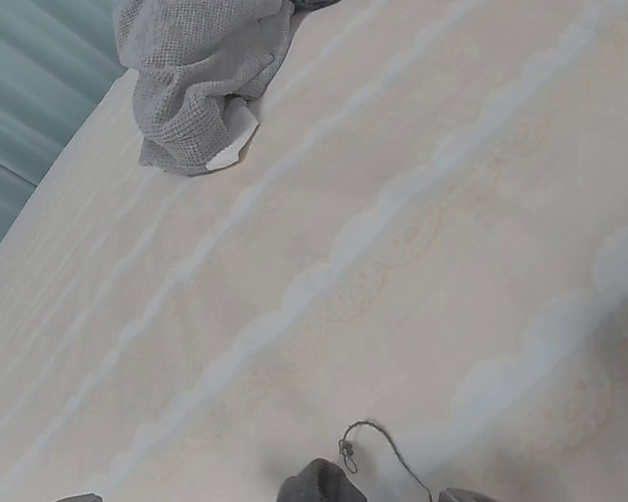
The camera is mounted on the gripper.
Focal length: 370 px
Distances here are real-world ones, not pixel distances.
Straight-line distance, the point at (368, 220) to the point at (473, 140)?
2.1 inches

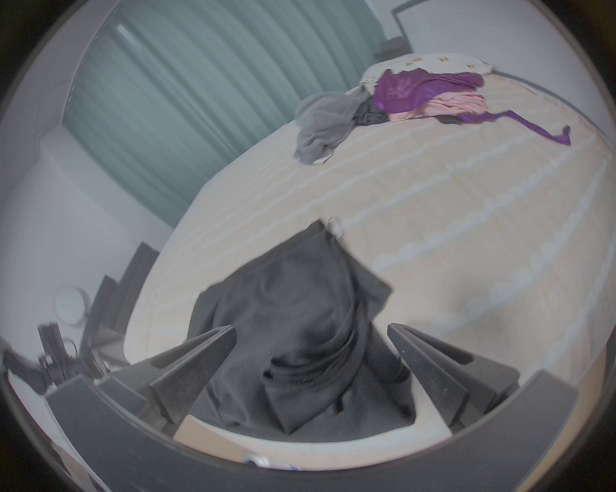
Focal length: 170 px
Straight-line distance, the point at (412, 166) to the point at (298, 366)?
11.4 inches

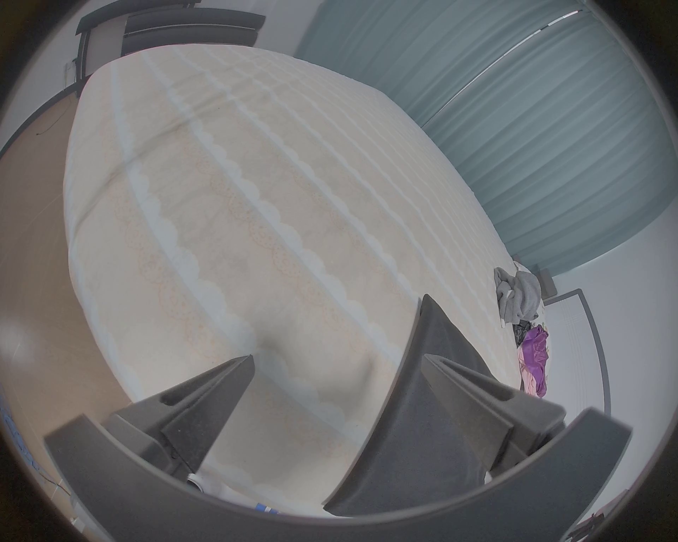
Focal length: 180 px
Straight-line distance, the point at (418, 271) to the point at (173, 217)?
10.2 inches

